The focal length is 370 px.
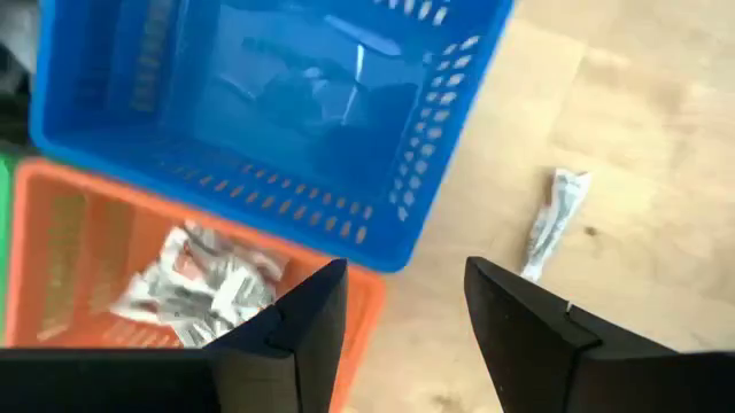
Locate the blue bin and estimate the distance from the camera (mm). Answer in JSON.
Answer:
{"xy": [287, 103], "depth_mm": 185}

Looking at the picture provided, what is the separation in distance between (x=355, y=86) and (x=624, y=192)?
0.143 meters

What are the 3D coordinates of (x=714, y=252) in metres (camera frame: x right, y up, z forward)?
(0.178, -0.023, 0.189)

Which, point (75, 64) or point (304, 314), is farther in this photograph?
point (75, 64)

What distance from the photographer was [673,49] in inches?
6.65

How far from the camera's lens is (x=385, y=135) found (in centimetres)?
18.4

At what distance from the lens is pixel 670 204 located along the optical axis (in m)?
0.185

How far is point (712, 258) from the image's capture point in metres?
0.190

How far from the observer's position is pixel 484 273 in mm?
91

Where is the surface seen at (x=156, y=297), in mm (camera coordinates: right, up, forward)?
(-116, -49, 203)

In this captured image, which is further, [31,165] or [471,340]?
[471,340]

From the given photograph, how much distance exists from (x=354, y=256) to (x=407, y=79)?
89 millimetres

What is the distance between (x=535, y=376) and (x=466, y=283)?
0.037m

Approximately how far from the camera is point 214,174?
0.169 metres

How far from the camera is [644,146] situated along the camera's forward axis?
178 mm

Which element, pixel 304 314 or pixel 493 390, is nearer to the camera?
pixel 304 314

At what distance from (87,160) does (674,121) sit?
0.850ft

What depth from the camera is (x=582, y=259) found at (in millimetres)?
195
